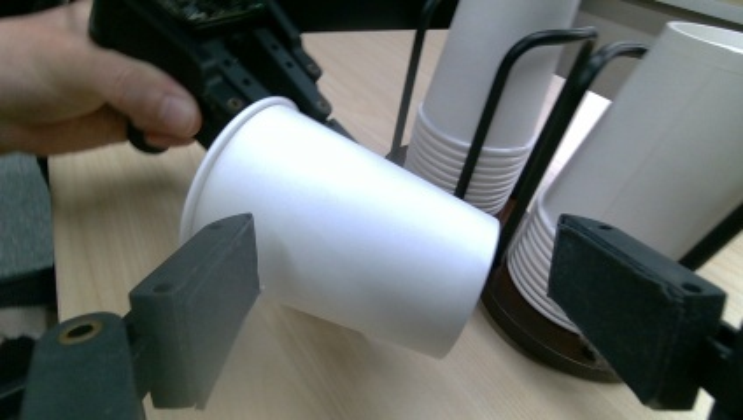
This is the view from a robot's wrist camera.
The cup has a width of 6.1 centimetres.
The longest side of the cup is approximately 9.5 centimetres.
